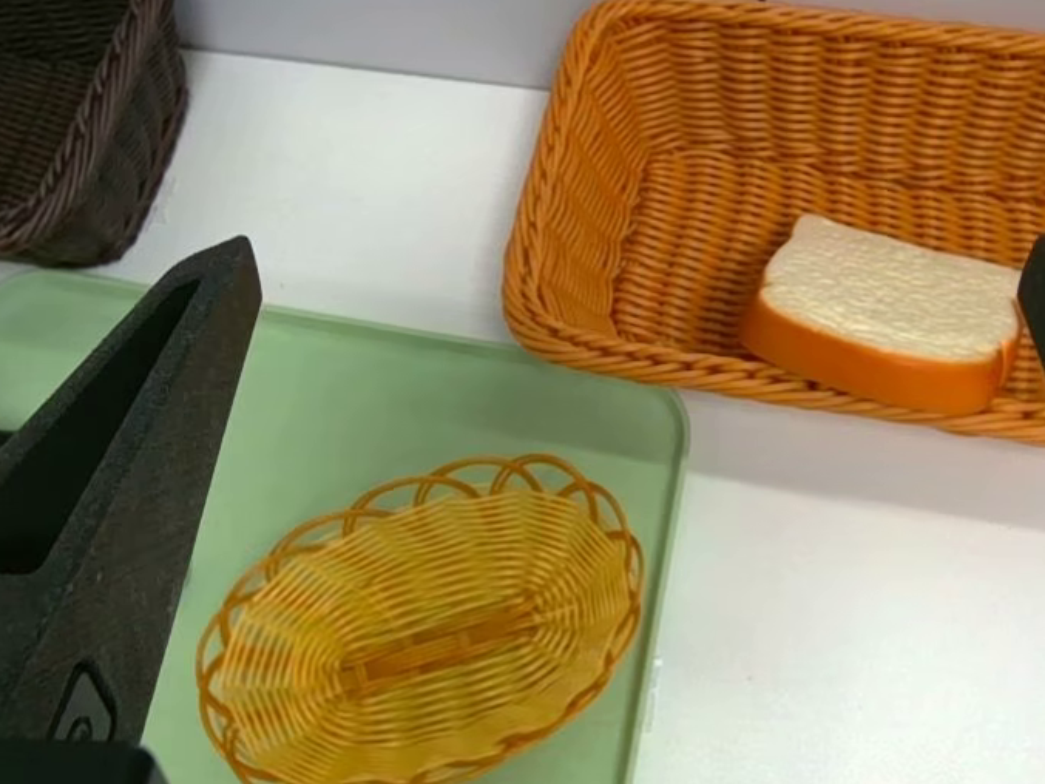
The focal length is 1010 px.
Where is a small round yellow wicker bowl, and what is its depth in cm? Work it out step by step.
Position in the image: (422, 631)
Edges: (211, 742), (628, 529)
Apparent span = sqrt((628 - 211)**2 + (742 - 529)**2) = 468 px
Actual span ~ 18.1 cm
Depth = focal length * actual span / apparent span = 1010 * 18.1 / 468 = 39.1 cm
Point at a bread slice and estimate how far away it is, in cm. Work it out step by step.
Position in the image: (882, 315)
Edges: (762, 286), (1013, 353)
Apparent span = sqrt((1013 - 762)**2 + (353 - 286)**2) = 260 px
Actual span ~ 9.6 cm
Depth = focal length * actual span / apparent span = 1010 * 9.6 / 260 = 37.3 cm
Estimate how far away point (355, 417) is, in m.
0.491
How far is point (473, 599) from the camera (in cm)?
43.1
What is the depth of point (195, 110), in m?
0.594
